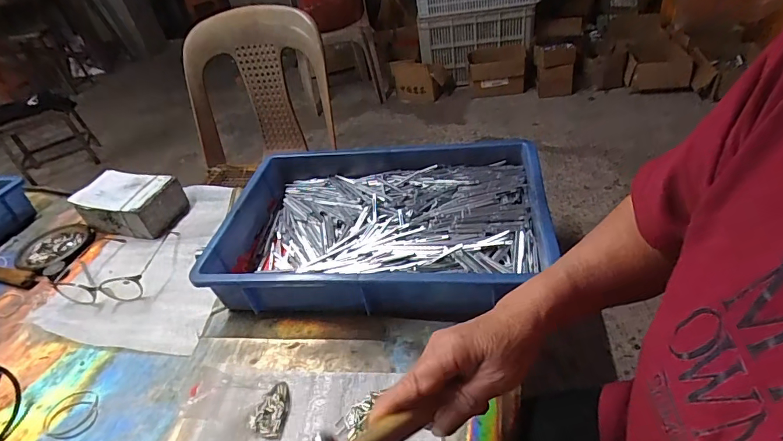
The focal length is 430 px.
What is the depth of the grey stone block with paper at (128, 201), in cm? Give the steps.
Opposite edges: (68, 198), (188, 210)
Actual size ≈ 21.3 cm
Size in pixels = √((188 - 68)² + (210 - 198)²) = 121 px
Distance from the camera = focal length · actual size / size in pixels = 430 · 21.3 / 121 = 75.7 cm
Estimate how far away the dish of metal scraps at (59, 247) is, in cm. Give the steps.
Opposite edges: (14, 264), (93, 230)
Actual size ≈ 14.6 cm
Size in pixels = √((93 - 14)² + (264 - 230)²) = 86 px
Distance from the camera = focal length · actual size / size in pixels = 430 · 14.6 / 86 = 73.0 cm
